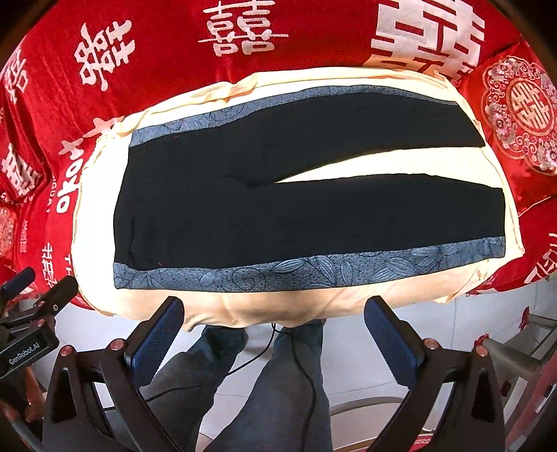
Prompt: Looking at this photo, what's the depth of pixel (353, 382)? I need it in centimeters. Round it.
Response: 72 cm

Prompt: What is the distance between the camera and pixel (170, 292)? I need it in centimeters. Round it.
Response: 36 cm

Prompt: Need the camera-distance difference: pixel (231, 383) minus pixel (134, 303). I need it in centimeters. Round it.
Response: 43 cm

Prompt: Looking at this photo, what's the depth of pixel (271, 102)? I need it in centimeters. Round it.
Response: 36 cm

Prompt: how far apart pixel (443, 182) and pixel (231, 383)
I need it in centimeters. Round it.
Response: 106 cm

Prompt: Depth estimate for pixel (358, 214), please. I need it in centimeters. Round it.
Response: 30 cm

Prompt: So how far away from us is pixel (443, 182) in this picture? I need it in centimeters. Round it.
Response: 28 cm

